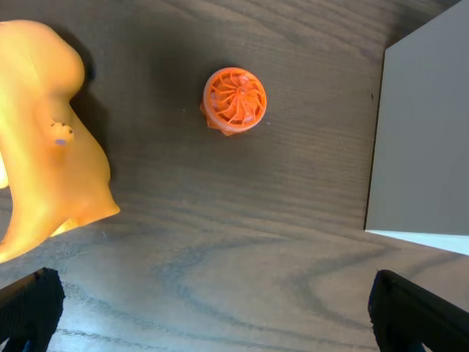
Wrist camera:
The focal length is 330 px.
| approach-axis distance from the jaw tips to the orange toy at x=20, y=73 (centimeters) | 12.3 |
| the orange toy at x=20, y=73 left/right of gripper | left |
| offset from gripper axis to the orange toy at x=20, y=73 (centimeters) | 11.1 left, 4.0 up |
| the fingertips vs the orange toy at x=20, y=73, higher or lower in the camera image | lower |
